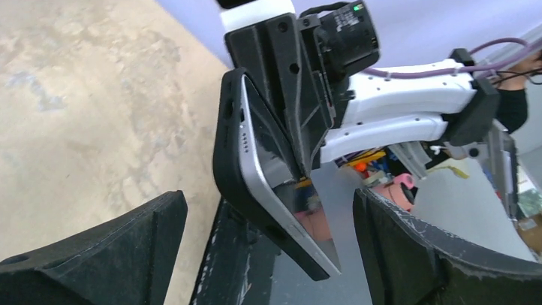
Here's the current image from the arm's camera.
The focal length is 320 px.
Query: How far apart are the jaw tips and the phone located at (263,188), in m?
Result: 0.021 meters.
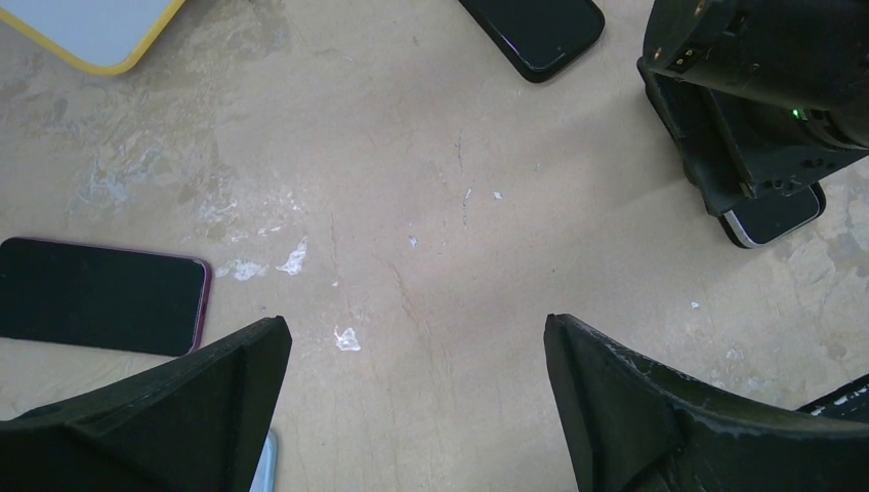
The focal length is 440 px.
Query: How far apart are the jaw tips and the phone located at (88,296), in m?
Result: 0.288 meters.
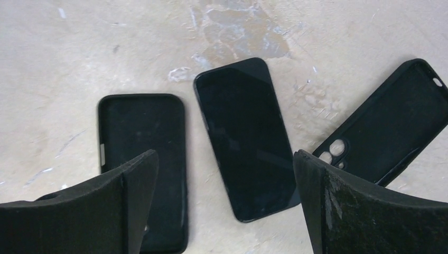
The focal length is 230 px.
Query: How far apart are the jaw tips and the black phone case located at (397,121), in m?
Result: 0.192 meters.
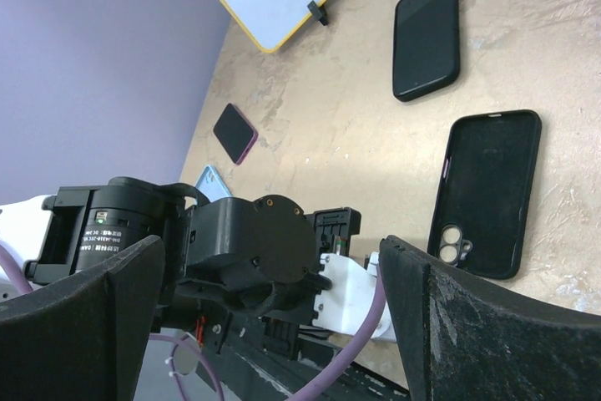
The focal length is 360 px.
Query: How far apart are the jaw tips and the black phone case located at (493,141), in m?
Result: 0.284 meters.
